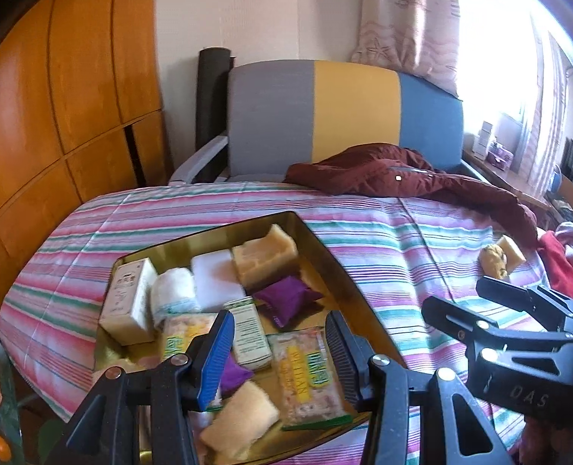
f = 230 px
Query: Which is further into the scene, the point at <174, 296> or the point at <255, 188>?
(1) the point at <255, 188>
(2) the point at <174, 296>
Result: 1
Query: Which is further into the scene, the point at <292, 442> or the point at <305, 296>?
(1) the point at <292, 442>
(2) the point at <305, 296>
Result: 2
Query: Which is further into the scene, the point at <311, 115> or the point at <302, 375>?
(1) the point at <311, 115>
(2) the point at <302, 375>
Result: 1
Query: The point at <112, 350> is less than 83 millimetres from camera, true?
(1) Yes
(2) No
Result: 2
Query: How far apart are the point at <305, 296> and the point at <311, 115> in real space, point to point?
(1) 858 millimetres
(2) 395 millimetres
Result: 1
